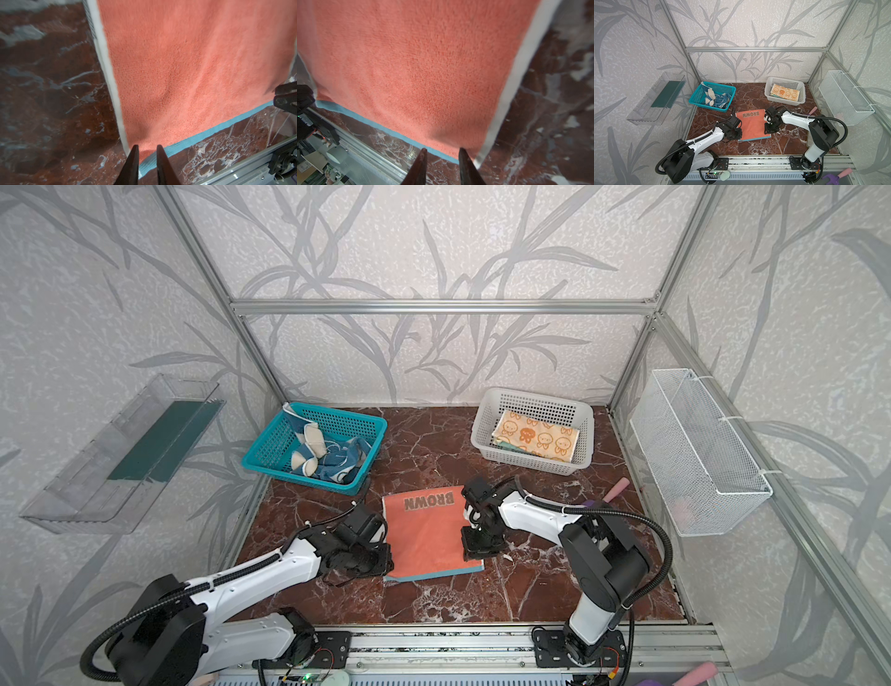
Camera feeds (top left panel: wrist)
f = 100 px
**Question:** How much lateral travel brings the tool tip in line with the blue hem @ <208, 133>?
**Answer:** right by 0.090 m

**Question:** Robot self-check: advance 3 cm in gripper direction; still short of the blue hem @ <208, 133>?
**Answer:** yes

